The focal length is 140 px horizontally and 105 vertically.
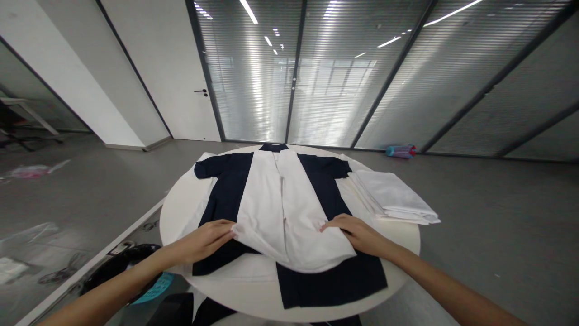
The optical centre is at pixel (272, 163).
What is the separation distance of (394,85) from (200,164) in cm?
326.2

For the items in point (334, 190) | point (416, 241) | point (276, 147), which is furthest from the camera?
point (276, 147)

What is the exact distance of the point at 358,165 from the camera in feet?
2.154

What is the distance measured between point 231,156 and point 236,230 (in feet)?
1.607

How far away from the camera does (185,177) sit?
1.831 ft

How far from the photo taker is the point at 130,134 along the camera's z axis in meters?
2.066

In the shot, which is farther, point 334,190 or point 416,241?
point 334,190

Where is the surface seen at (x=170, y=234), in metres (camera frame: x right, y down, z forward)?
(-0.258, 0.238, 0.361)

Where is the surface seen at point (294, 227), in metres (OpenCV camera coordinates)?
(0.054, 0.213, 0.356)

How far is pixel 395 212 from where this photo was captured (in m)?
0.372

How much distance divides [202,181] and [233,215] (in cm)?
22.7

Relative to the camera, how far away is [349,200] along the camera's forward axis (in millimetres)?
461

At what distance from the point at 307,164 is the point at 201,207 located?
0.461 m

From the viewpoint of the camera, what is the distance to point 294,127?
453.5cm

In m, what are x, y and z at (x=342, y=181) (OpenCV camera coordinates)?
(0.264, 0.091, 0.543)

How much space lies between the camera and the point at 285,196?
0.450 metres

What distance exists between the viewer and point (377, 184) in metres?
0.439

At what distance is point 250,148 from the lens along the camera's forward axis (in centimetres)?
74.9

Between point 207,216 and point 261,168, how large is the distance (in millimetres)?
292

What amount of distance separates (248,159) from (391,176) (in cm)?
56.1

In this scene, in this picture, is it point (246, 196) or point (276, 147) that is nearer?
point (246, 196)

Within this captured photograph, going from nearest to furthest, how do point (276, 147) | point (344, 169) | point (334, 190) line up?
point (334, 190) → point (344, 169) → point (276, 147)
